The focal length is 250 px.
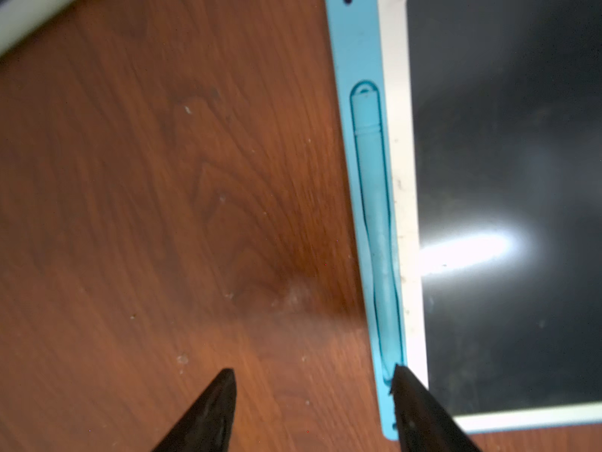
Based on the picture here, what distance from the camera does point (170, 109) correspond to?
10.2cm

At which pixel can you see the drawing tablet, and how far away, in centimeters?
(548, 196), 9.1 centimeters

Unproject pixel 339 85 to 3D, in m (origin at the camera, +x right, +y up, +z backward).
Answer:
(0.014, 0.046, -0.090)

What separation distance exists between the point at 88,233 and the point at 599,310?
0.739ft

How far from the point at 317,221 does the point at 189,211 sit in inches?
2.16

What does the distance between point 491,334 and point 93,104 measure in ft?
0.621

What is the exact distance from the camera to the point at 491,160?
90 mm

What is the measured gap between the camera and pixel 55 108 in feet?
0.354

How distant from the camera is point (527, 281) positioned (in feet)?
0.327

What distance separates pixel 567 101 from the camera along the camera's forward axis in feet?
0.270

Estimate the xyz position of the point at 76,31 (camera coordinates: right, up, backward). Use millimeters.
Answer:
(-81, 66, -99)

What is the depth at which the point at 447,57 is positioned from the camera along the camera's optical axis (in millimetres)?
84

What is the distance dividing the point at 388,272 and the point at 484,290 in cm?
4.2

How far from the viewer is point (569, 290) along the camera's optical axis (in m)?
0.098

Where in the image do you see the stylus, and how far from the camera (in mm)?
(377, 219), 100 mm

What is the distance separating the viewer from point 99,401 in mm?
148

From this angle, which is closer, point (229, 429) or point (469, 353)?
point (229, 429)

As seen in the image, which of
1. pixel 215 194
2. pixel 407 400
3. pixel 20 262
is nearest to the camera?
pixel 407 400

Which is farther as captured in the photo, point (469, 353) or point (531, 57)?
point (469, 353)
